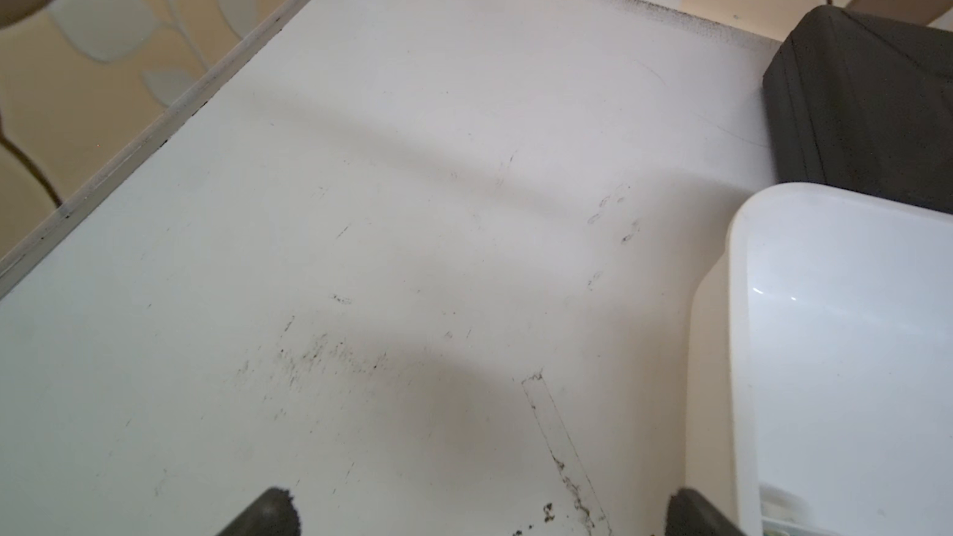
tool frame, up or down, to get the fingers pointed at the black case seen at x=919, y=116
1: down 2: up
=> 2
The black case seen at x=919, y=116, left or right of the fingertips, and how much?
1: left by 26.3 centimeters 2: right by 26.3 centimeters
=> 2
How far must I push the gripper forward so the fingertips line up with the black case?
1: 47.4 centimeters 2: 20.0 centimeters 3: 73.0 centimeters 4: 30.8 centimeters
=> 2
